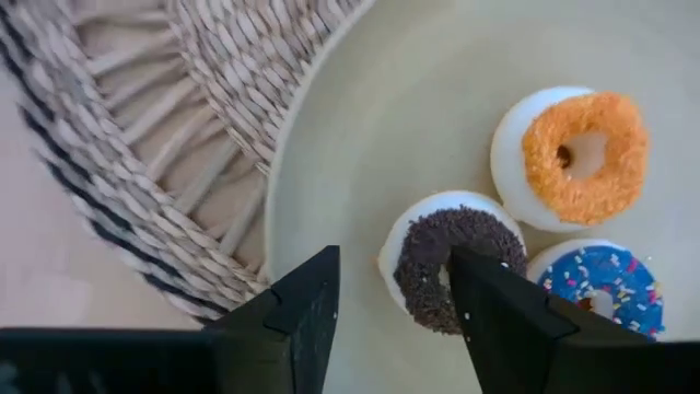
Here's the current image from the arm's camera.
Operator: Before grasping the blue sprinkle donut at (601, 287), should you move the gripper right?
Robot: yes
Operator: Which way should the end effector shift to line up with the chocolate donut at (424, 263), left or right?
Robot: right
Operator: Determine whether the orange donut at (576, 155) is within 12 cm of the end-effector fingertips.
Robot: yes
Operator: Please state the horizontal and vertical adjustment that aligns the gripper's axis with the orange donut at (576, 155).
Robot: 6.6 cm to the right; 2.9 cm up
